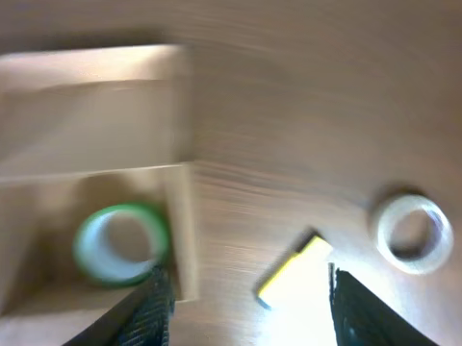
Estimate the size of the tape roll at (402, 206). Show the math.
Actual span ≈ 9.6 cm
Edges: (387, 259), (439, 207)
Apparent span = √((439 - 387)² + (259 - 207)²) = 74 px
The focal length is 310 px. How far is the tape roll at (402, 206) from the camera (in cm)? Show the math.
Distance = focal length · actual span / apparent span = 310 · 9.6 / 74 = 40.2 cm
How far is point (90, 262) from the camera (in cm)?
34.4
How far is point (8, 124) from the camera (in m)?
0.311
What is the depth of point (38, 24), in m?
0.362
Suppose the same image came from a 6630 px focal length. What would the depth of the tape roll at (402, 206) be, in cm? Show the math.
Distance = focal length · actual span / apparent span = 6630 · 9.6 / 74 = 860.1 cm
